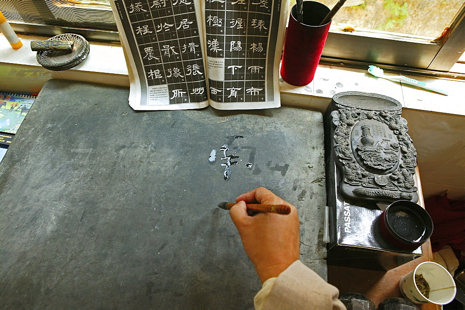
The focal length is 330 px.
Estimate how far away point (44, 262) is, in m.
0.463
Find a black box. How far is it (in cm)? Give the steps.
Location: (366, 178)
Opposite edges: (366, 93), (366, 268)
Size in the image = 268 − 93 = 175 px
Real size ≈ 27.2 cm
Depth = focal length × real size / size in the image = 330 × 27.2 / 175 = 51.3 cm
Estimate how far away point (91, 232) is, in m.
0.486
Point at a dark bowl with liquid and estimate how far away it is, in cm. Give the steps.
Location: (405, 224)
Opposite edges: (381, 215), (430, 234)
Size in the image = √((430 − 381)² + (234 − 215)²) = 53 px
Real size ≈ 7.4 cm
Depth = focal length × real size / size in the image = 330 × 7.4 / 53 = 46.1 cm
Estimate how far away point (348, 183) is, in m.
0.494
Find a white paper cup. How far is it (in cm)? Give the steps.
Location: (434, 281)
Opposite edges: (399, 282), (455, 286)
Size in the image = √((455 − 399)² + (286 − 282)²) = 56 px
Real size ≈ 8.6 cm
Depth = focal length × real size / size in the image = 330 × 8.6 / 56 = 50.7 cm
